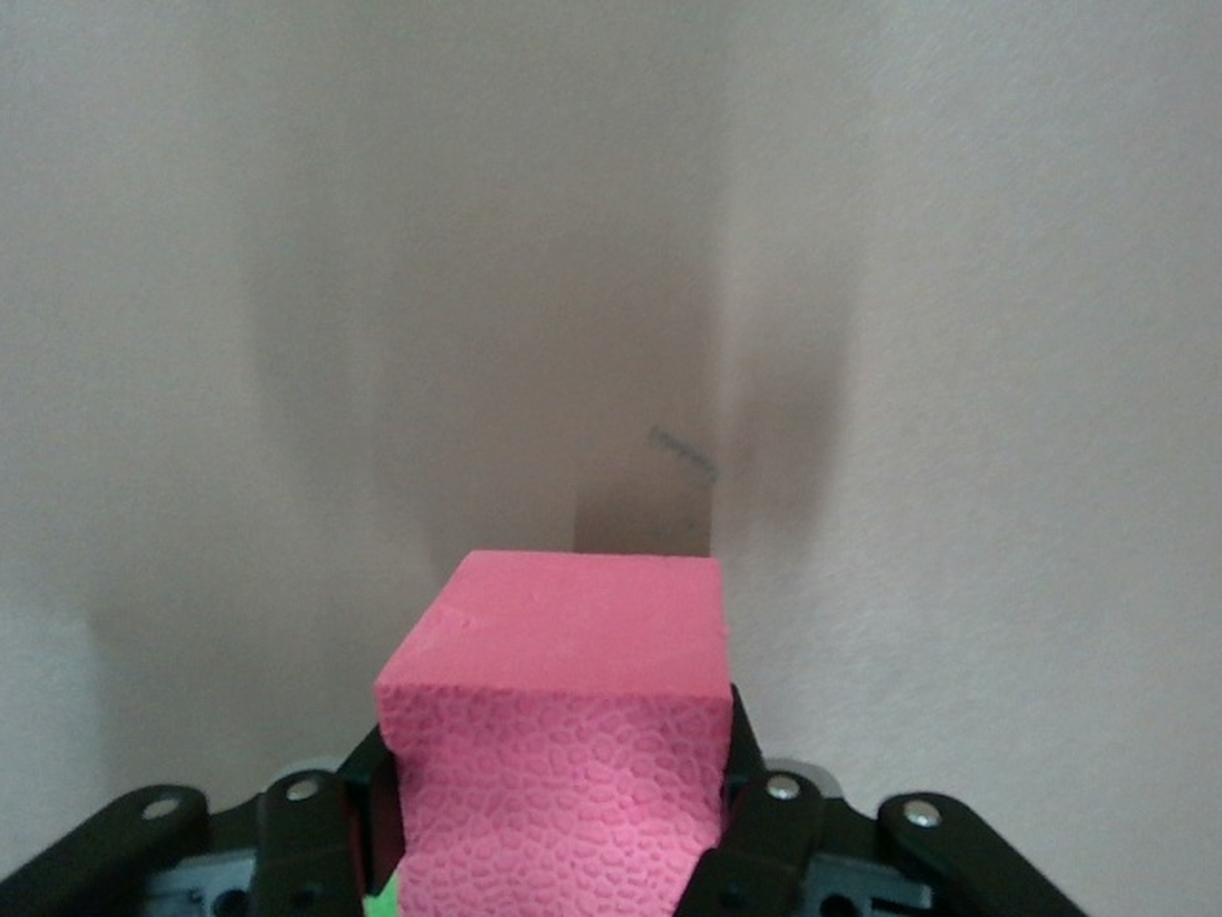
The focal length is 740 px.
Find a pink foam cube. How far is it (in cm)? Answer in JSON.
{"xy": [558, 707], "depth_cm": 11.5}
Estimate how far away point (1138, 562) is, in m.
0.168
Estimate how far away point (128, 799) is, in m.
0.108
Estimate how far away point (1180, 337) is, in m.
0.157
